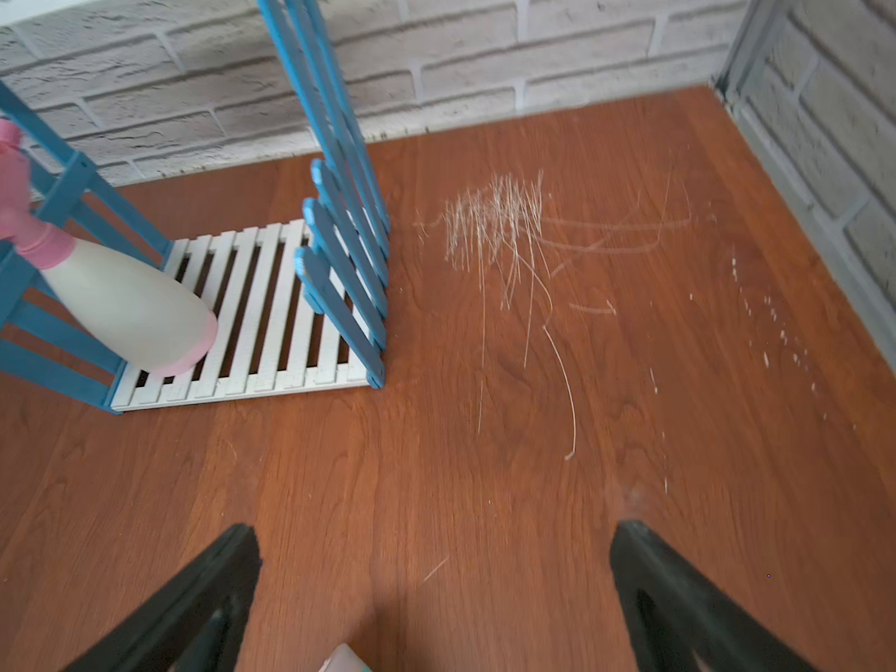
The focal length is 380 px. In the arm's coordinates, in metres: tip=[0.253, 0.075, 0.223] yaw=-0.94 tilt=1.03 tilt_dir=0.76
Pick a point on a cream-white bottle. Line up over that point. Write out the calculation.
Cream-white bottle: pixel (122, 302)
Going straight down, the gripper lands at: (499, 569)
Offset right in the picture ≈ -0.307 m
Offset up in the picture ≈ 0.183 m
Picture right, in the arm's axes = (cos(yaw), sin(yaw)) = (cos(-0.94), sin(-0.94)) = (0.590, -0.808)
Picture up, in the arm's axes = (-sin(yaw), cos(yaw)) = (0.808, 0.590)
Move = offset right × picture right + offset up × picture up = -0.307 × (0.590, -0.808) + 0.183 × (0.808, 0.590) = (-0.033, 0.356) m
New position = tip + move = (0.253, 0.075) + (-0.033, 0.356) = (0.220, 0.431) m
Distance to move = √((-0.033)² + 0.356²) = 0.358 m
Lined up to begin with (within 0.02 m)? 0.358 ≥ 0.02, so no
